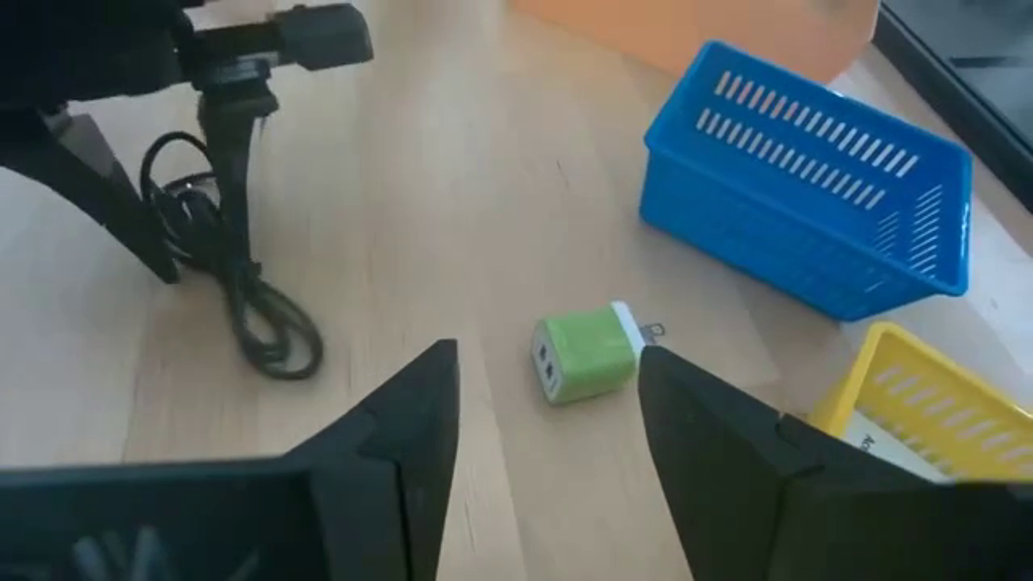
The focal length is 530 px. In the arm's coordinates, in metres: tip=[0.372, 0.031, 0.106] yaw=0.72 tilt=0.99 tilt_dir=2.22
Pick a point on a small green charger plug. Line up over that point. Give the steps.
Small green charger plug: at (585, 354)
Where the gripper would land: (506, 514)
Offset right in the image ≈ 0.027 m
Offset up in the image ≈ 0.053 m
Image right, in the arm's axes = (cos(yaw), sin(yaw)) = (cos(0.72), sin(0.72)) = (0.752, 0.659)
Image up, in the arm's axes = (-sin(yaw), cos(yaw)) = (-0.659, 0.752)
Move = offset right × image right + offset up × image up = 0.027 × (0.752, 0.659) + 0.053 × (-0.659, 0.752) = (-0.015, 0.058) m
New position = tip + move = (0.372, 0.031) + (-0.015, 0.058) = (0.357, 0.089) m
Length of the move = √((-0.015)² + 0.058²) = 0.060 m
Lined up already (within 0.02 m)? 0.060 ≥ 0.02, so no
